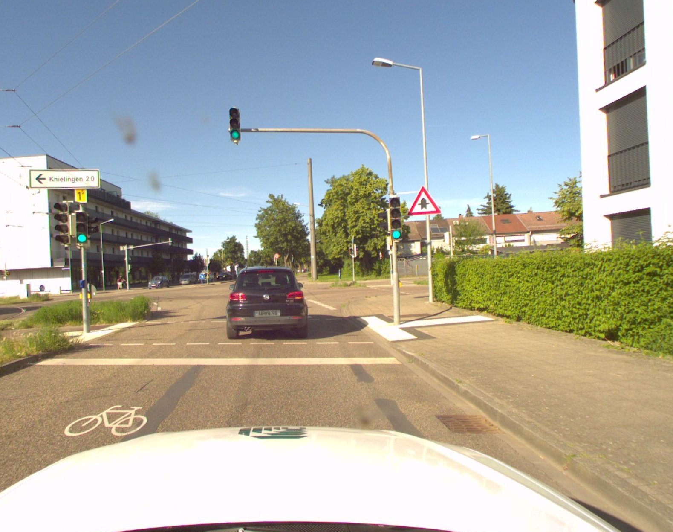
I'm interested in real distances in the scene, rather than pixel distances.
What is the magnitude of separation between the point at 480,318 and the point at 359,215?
30368 mm

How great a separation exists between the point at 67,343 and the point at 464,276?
1052cm

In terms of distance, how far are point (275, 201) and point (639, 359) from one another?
2176 inches

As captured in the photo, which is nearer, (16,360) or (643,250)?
(16,360)

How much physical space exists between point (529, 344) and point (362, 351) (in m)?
2.78

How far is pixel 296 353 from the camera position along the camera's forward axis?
7.59m

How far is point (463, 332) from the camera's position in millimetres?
9296

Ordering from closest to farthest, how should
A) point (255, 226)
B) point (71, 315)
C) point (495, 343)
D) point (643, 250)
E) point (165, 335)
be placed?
point (643, 250) < point (495, 343) < point (165, 335) < point (71, 315) < point (255, 226)

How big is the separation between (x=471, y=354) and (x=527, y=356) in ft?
2.46

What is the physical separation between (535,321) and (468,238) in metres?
46.5

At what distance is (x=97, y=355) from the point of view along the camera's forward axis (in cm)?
701

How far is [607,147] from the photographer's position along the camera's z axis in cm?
1257

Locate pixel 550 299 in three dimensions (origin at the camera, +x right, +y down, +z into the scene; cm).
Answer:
(407, 66, 895)

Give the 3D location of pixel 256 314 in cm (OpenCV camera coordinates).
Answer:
(-173, 101, 857)

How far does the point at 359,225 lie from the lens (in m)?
40.0

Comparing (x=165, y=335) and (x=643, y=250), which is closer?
(x=643, y=250)

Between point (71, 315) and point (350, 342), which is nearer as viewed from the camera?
point (350, 342)

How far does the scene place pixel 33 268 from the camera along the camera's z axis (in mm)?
43306

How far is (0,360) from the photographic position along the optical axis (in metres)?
5.85

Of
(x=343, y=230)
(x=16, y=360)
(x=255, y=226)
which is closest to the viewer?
(x=16, y=360)

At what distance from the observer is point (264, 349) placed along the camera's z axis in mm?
7846

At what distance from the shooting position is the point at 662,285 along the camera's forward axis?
6594 mm

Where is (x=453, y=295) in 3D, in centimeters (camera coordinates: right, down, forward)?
(350, 91, 1378)
